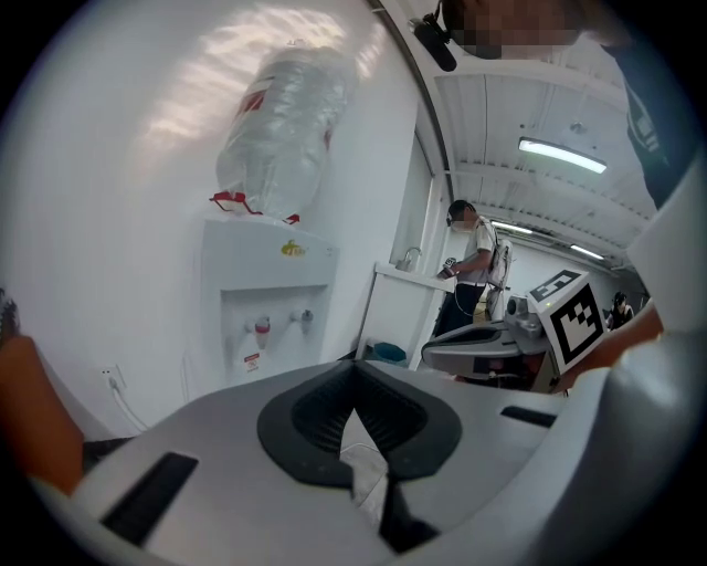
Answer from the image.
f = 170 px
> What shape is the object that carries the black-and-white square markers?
It is shaped like a cube.
> What's nearer the camera in this picture, the little label @ (252, 363) or the spot at (338, 145)?
The little label @ (252, 363).
> From where the camera sits, does the spot at (471, 199) lie nearer than the spot at (463, 156)? (Y/N)
N.
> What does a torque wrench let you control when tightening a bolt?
It lets you control how much turning force is applied to the bolt.
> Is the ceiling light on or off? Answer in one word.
On
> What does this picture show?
A fisheye view over a grey and black gripper device shows a white room with a water dispenser against the wall, and people, one of them standing at a counter.
> Out of the spot at (318, 373) and the spot at (379, 299), which one is the farther away?
The spot at (379, 299).
